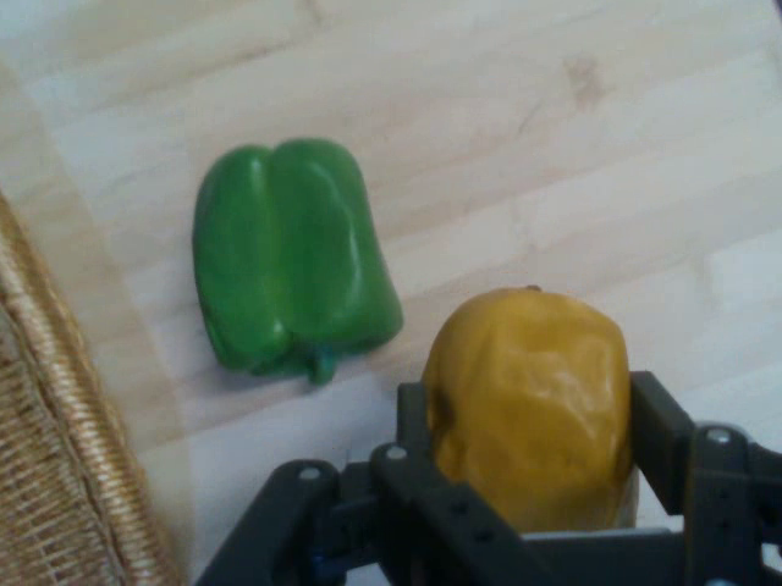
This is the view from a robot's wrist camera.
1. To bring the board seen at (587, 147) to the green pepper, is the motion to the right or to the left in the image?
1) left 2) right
1
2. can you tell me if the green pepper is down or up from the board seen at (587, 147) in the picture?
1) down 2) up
1
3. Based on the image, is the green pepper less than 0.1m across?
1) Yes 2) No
1
